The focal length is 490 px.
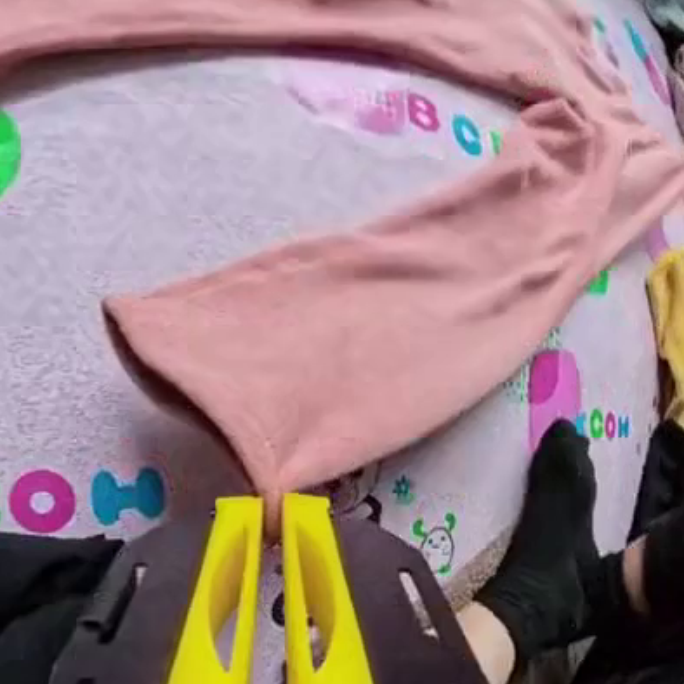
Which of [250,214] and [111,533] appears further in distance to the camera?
[250,214]

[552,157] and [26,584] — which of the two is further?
[552,157]

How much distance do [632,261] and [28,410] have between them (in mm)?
903

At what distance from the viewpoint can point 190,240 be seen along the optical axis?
1.093 feet

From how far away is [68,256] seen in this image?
0.28 metres

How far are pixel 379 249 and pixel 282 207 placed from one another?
0.08 m

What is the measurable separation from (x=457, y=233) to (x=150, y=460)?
0.34m

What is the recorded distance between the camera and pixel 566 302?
1.798 ft

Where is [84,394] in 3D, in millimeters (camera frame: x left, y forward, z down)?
(158, 275, 26)

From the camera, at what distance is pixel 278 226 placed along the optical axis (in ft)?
1.24

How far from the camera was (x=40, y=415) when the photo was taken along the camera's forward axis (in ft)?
0.84

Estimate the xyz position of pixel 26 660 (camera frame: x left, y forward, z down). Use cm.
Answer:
(15.7, 17.0, 15.1)

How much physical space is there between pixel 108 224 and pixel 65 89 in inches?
4.31

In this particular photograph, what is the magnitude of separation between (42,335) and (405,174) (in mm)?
346

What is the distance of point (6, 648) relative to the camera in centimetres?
17.0

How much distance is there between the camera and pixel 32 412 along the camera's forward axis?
254mm

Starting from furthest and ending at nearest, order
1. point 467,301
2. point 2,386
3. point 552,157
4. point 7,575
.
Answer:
point 552,157
point 467,301
point 2,386
point 7,575

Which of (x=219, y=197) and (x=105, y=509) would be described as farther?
(x=219, y=197)

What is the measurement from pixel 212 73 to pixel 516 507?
52.4 cm

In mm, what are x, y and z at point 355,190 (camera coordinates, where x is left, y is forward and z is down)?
(-14, 427, -131)

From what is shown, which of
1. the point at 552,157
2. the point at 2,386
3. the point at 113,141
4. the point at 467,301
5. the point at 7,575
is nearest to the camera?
the point at 7,575

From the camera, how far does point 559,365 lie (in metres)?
0.60

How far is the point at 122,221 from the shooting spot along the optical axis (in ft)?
1.00
